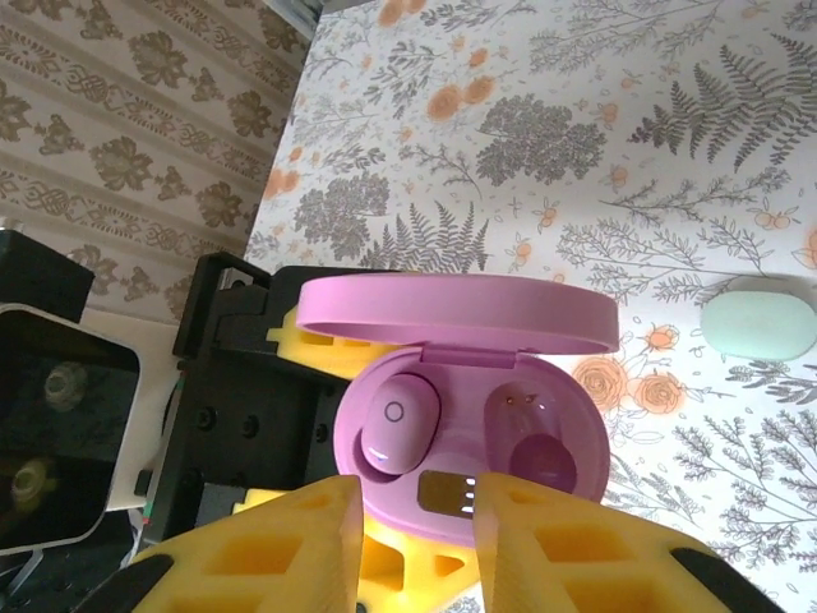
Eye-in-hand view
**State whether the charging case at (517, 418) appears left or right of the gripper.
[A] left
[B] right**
B

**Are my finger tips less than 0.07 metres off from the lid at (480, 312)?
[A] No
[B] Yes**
B

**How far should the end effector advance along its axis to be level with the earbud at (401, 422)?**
16 millimetres

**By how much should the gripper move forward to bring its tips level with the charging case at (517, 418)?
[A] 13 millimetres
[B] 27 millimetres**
A

